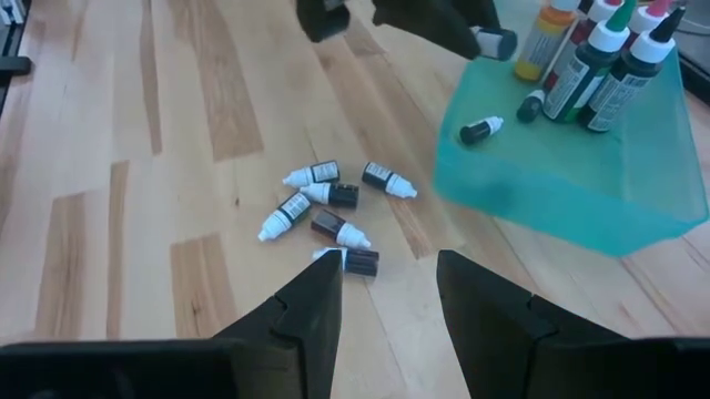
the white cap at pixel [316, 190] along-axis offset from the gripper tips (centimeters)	18
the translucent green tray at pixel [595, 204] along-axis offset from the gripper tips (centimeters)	14
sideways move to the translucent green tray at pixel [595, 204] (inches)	6 right
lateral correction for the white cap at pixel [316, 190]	left
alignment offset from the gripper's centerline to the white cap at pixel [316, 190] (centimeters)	4 left, 4 down
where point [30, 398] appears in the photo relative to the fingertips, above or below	below
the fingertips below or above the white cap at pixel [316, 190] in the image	below
